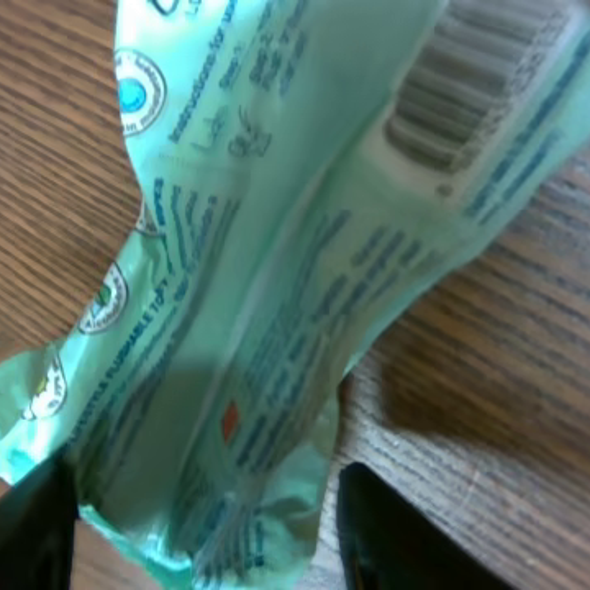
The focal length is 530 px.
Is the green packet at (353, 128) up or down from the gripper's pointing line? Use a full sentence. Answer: In the end effector's frame, the vertical direction toward the green packet at (353, 128) is up.
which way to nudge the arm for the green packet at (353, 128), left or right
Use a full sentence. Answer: From the hand's current position, the green packet at (353, 128) is to the right.
